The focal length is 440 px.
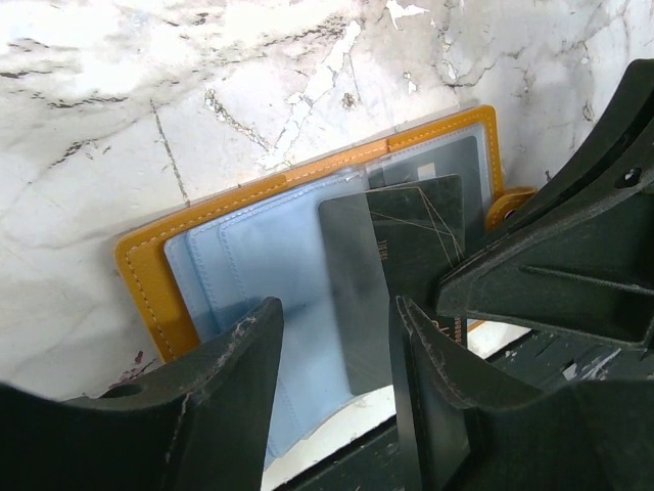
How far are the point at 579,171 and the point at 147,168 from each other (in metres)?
0.15

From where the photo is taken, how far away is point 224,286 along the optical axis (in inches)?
5.50

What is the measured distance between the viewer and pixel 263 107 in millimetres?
144

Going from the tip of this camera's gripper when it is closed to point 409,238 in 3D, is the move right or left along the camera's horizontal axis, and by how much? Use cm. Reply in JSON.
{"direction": "right", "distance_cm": 2.8}

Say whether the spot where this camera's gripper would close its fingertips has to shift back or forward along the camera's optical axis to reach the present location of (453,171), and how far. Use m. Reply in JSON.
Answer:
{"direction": "forward", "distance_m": 0.035}

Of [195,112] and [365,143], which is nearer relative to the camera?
[195,112]

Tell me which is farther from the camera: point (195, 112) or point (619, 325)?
point (619, 325)

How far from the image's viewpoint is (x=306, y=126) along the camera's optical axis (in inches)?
6.02

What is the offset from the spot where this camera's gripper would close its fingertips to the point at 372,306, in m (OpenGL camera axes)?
(0.014, -0.003, -0.022)

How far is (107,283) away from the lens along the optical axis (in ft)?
0.43

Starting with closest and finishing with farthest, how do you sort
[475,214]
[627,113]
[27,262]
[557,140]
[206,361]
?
[206,361]
[27,262]
[627,113]
[475,214]
[557,140]

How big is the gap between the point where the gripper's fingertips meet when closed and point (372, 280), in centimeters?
2.4

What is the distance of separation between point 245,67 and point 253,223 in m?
0.05

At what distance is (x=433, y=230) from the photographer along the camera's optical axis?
170 mm

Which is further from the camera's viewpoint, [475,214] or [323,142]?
[475,214]

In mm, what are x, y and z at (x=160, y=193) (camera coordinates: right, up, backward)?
(-48, 15, -134)

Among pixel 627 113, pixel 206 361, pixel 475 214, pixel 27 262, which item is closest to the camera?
pixel 206 361

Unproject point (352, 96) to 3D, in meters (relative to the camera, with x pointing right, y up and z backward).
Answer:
(0.009, 0.054, -0.160)

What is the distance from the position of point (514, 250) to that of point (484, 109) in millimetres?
69

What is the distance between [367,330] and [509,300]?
5.7 cm

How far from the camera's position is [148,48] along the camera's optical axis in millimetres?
123

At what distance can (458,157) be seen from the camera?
184 mm

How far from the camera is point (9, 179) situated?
0.375 ft

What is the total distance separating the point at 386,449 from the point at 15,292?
0.17 m

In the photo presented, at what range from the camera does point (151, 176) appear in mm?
131

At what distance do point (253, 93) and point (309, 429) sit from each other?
0.12m

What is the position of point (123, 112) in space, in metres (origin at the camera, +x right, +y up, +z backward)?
(-0.055, 0.036, -0.124)
